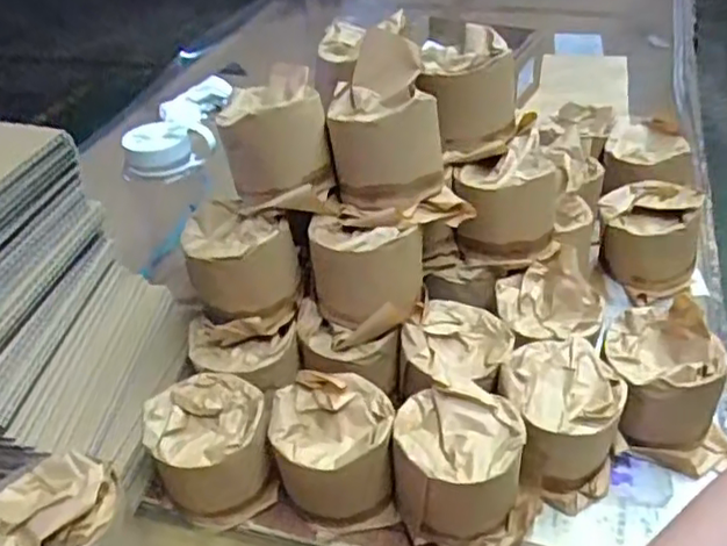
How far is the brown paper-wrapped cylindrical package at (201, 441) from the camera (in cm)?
58.1
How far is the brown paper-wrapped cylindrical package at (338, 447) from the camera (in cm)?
57.2
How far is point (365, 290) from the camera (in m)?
0.57
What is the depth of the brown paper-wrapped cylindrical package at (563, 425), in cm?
58.3
